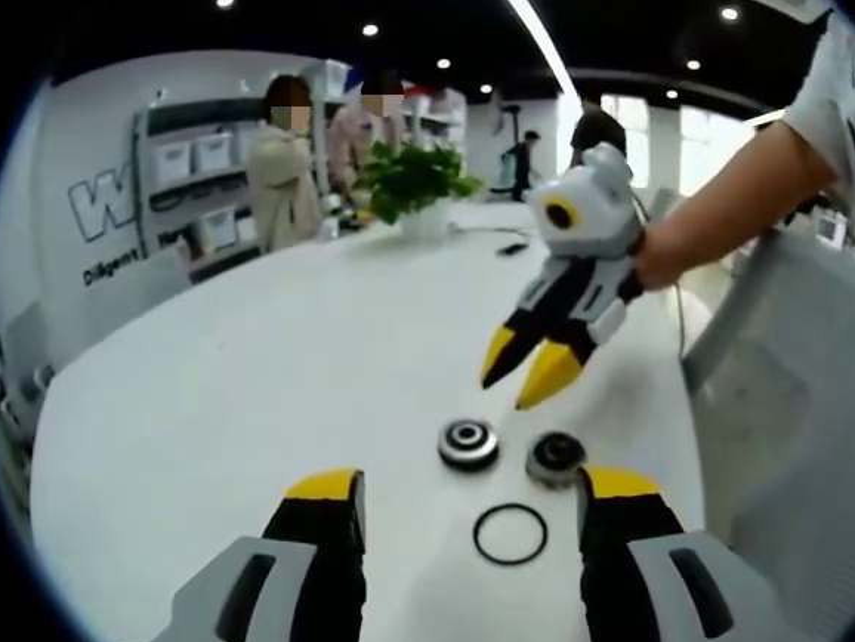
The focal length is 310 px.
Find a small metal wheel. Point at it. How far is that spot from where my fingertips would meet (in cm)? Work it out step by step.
Where the fingertips would meet: pixel (475, 473), depth ≈ 11.6 cm
Small metal wheel: pixel (466, 440), depth ≈ 20.7 cm
Ahead = object depth - fingertip depth = 20.7 - 11.6 = 9.1 cm
Right of the fingertips ≈ -0.3 cm
Down from the fingertips ≈ 2.0 cm
Distance = √(ahead² + right² + down²) = √(9.1² + (-0.3)² + 2.0²) = 9.3 cm
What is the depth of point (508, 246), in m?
0.787
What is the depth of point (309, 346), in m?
0.365
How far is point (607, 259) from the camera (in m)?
0.217
